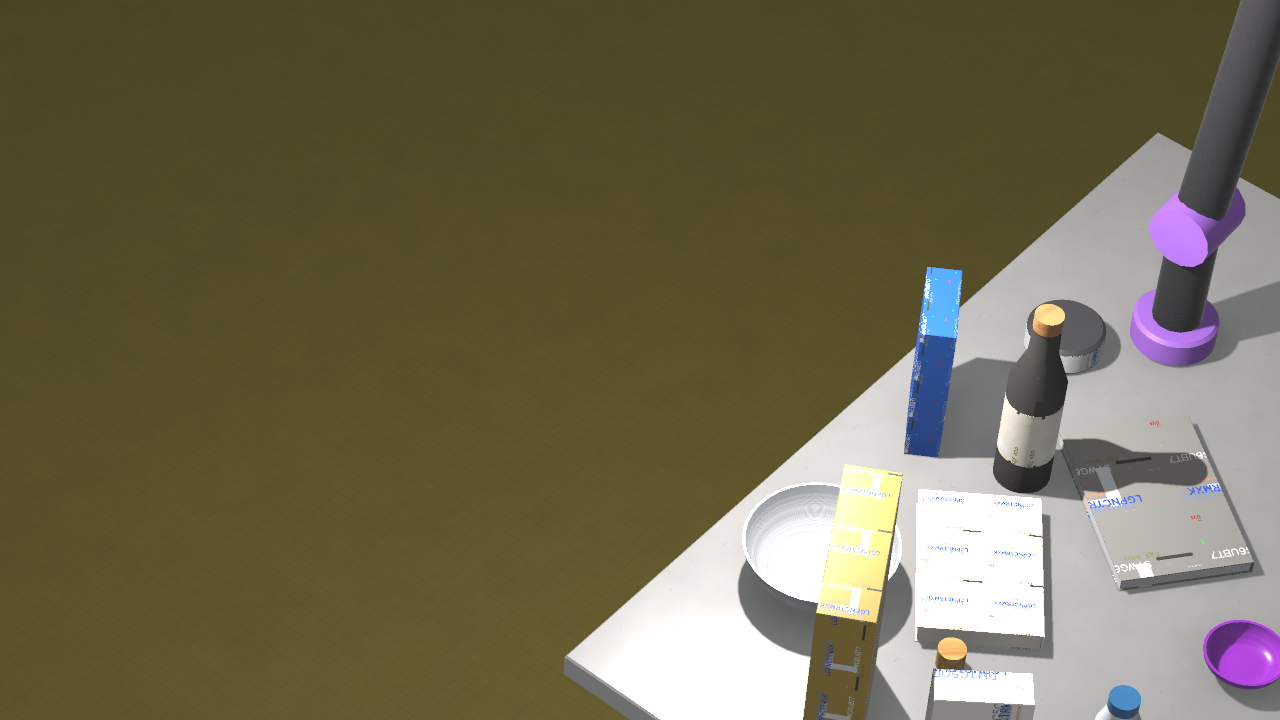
Estimate how far from the lens the bowl at pixel (1243, 654) is. (in metres) Leave out the unit.
3.44
closest to cam between the surface at (16, 58) and the bottle at pixel (1033, 408)?
bottle at pixel (1033, 408)
How far is the bowl at pixel (1243, 654) away from the surface at (779, 597)? (in metres) Leave out the unit.
0.46
How far is the bottle at pixel (1033, 408) to the box at pixel (852, 595)? (in metres) Leave out the unit.
0.46
How far away does the box at pixel (852, 595) sit from the point where this was shot? (in metres) Leave out the unit.
3.11
